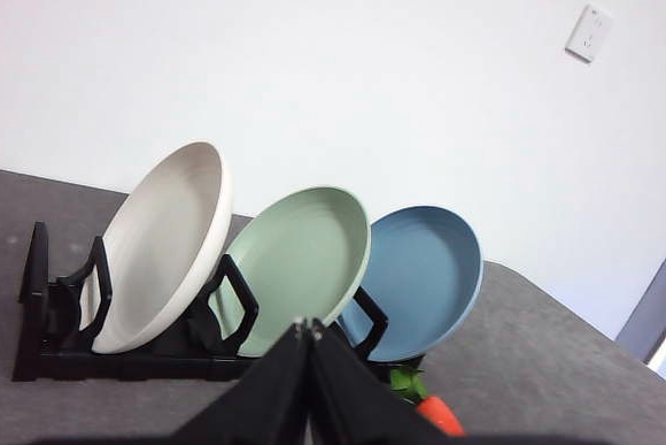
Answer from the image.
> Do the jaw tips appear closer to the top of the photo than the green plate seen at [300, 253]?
no
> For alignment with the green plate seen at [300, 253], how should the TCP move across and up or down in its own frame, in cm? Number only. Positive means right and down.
-0.8, 14.9
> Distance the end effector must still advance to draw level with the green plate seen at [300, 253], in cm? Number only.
40.6
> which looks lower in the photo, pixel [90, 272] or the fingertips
the fingertips
